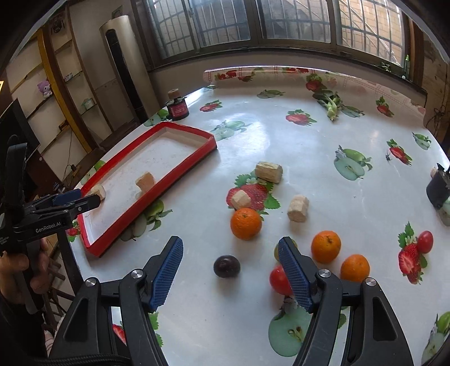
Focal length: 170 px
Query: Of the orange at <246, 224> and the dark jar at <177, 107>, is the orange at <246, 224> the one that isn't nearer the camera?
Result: No
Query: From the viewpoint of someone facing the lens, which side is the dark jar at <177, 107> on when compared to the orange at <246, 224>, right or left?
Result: Right
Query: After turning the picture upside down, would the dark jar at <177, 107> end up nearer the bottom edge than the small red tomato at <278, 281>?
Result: Yes
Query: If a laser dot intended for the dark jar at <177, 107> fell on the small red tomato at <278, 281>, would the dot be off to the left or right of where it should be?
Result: Right
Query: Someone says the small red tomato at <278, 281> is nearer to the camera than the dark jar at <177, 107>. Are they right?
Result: Yes
